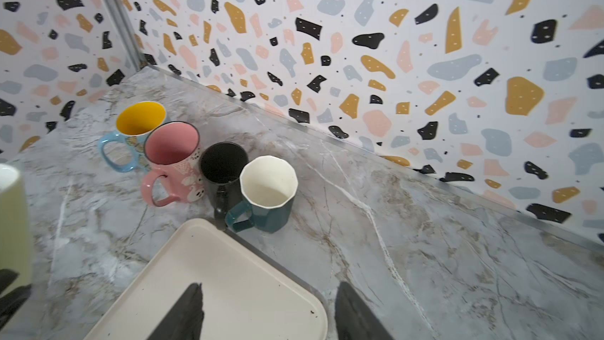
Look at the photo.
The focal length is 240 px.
lateral correction for the pink mug at pixel 171,143: Left
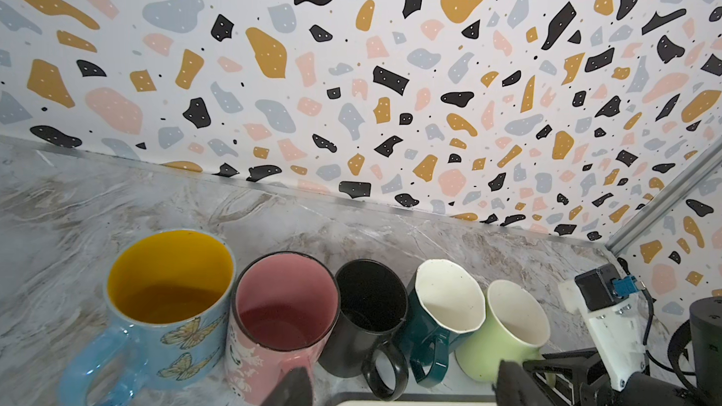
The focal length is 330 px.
lateral correction for the green mug at pixel 515,312: Right
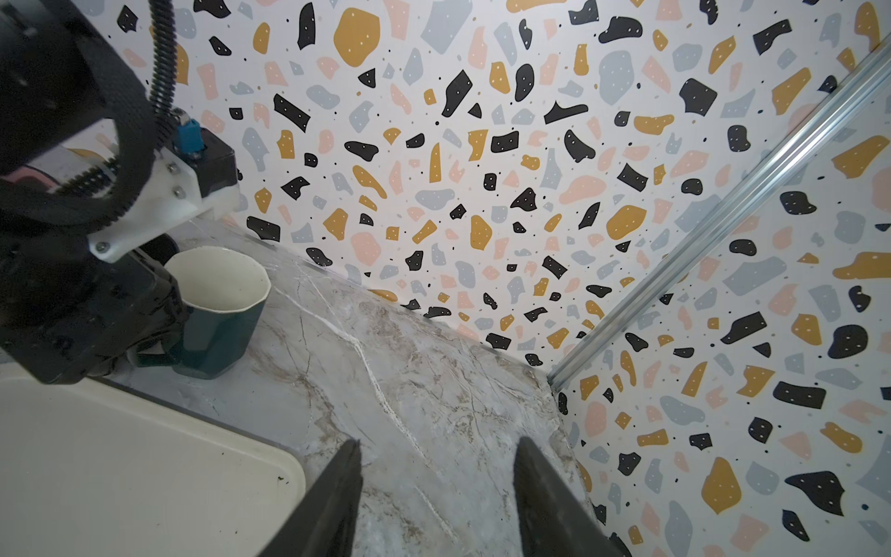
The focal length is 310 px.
lateral correction for the teal mug at pixel 224,283: Left
